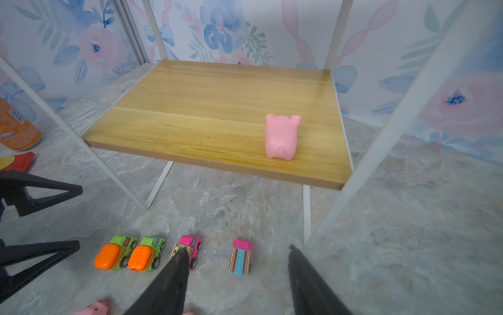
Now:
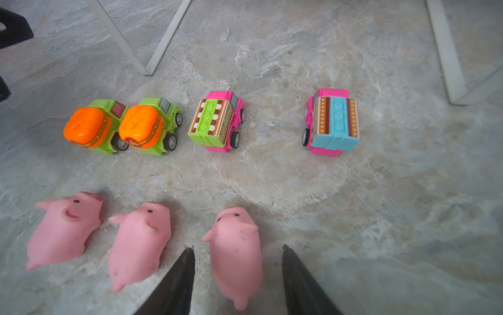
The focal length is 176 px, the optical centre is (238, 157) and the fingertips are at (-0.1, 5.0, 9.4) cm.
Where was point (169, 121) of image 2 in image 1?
[156, 250]
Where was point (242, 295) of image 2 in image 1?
out of view
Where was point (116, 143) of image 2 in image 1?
[122, 264]
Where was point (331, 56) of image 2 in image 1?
[252, 206]
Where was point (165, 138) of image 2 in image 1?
[153, 262]
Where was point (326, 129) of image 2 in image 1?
[233, 269]
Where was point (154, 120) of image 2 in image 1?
[148, 256]
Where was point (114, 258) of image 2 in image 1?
out of view
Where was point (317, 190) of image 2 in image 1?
[233, 298]
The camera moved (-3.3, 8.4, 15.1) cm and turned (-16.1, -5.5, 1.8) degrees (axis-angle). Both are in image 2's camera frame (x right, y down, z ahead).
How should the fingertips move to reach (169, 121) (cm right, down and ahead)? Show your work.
Same point in image 1: (156, 250)
Lens distortion: small, but non-square pixels can throw off triangulation
Estimated depth ≈ 15.2 cm
Right of the camera ≈ -6.0 cm
Down from the camera ≈ -2.9 cm
From the fingertips = (right, down, depth) - fingertips = (-6.0, -2.9, 15.2) - (-0.1, 5.0, 9.4) = (-5.9, -7.9, 5.8) cm
If I closed now, would that point be between the fingertips? no
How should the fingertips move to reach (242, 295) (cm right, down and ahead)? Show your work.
Same point in image 1: out of view, so can't triangulate
Estimated depth ≈ 9.3 cm
Right of the camera ≈ 0.2 cm
Down from the camera ≈ 6.8 cm
From the fingertips = (right, down, depth) - fingertips = (0.2, 6.8, 9.3) - (-0.1, 5.0, 9.4) = (0.3, 1.8, -0.1) cm
If I closed now, would that point be between the fingertips? maybe
